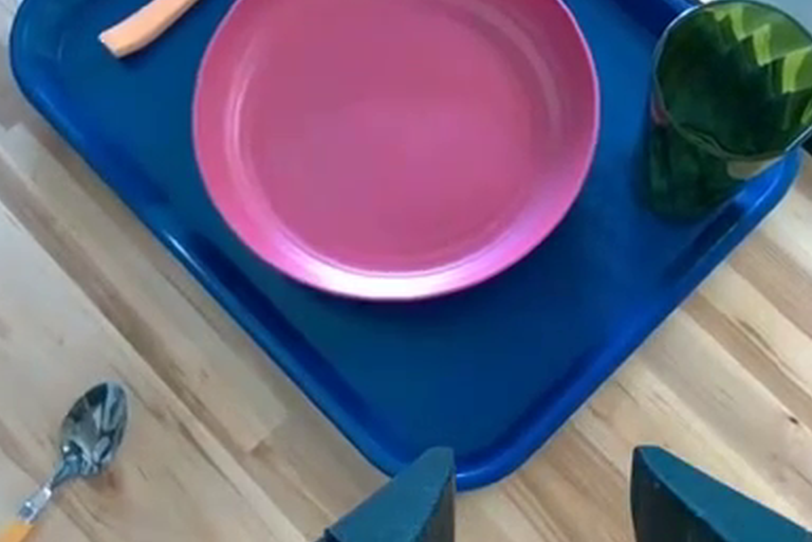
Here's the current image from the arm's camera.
Pointing the fingers straight at the cup calls for a shift of 133 millimetres right and 56 millimetres up.
With respect to the fingers, the spoon @ (96, 420) is located on the left.
Along where the gripper points, the separation between its tips and the cup is 324 millimetres.
The camera sees the spoon @ (96, 420) at a depth of 417 millimetres.
